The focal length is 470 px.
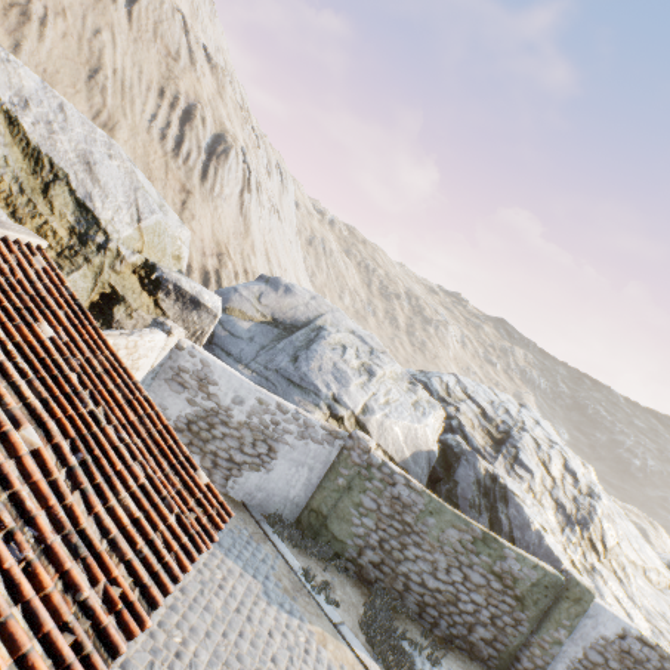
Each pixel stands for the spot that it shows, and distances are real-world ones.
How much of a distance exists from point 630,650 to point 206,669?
1065cm

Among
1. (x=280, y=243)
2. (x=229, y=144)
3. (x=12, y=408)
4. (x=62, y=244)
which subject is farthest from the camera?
(x=280, y=243)

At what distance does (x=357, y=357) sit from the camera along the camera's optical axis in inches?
664

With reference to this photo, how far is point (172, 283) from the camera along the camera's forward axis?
41.9 feet

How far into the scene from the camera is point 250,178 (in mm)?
41940

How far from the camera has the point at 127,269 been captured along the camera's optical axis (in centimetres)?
1217

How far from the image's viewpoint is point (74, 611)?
3067 mm

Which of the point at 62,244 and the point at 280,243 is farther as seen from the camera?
the point at 280,243

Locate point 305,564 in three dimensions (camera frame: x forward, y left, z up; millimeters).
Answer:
(11924, 777, -5679)

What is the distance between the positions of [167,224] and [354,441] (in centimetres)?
996

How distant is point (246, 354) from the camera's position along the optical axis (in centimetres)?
1484

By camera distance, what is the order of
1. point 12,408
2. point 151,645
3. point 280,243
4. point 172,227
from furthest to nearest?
point 280,243 → point 172,227 → point 151,645 → point 12,408

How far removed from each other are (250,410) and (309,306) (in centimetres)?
778

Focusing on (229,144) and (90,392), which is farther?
(229,144)

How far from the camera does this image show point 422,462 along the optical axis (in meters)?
16.1

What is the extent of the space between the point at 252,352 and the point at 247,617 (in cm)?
780

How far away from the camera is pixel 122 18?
1446 inches

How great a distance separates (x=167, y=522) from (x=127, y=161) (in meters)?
12.8

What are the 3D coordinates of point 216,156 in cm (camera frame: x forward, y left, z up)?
(3823, 991, 1492)

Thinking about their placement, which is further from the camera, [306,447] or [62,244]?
[306,447]

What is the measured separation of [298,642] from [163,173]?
103 ft

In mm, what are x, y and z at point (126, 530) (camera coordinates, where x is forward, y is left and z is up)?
(3875, 1749, -1624)

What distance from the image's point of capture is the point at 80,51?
31.0 metres
